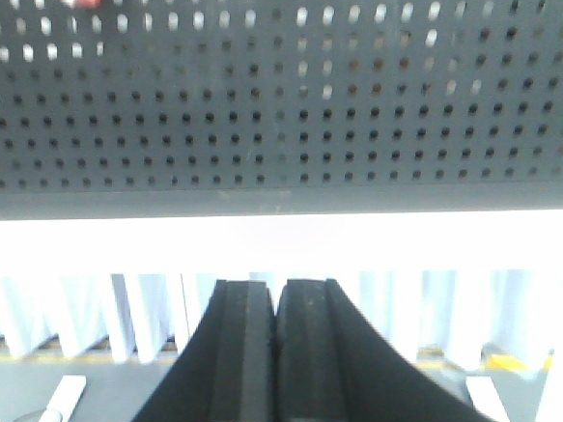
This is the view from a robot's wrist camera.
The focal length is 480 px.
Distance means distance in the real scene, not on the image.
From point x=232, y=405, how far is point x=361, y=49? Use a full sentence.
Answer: Point x=361, y=49 lies at a distance from point x=232, y=405 of about 263 mm.
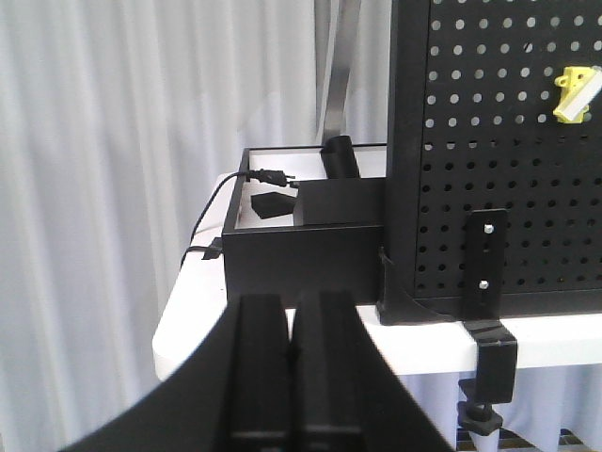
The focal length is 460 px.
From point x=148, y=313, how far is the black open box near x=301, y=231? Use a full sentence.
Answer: The black open box near x=301, y=231 lies at a distance from point x=148, y=313 of about 931 mm.
